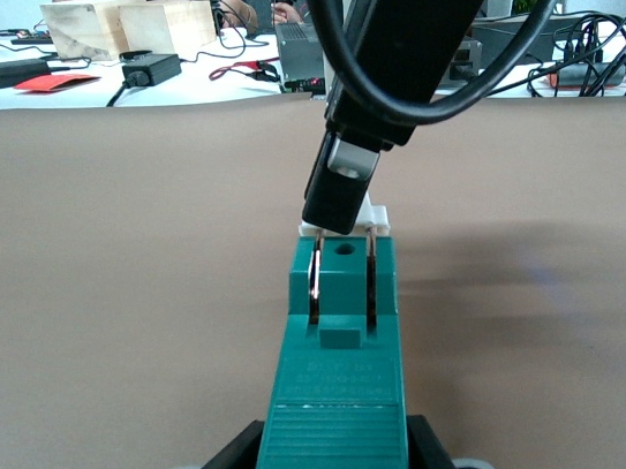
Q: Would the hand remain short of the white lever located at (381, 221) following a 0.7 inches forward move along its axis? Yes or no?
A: Yes
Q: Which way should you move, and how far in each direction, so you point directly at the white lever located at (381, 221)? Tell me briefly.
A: Shift it 0.7 inches to the right and 3.1 inches up.
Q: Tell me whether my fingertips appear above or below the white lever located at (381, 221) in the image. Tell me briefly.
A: The fingertips appear below the white lever located at (381, 221) in the image.
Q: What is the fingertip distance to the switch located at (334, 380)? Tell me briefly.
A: About 1.3 inches straight-line.
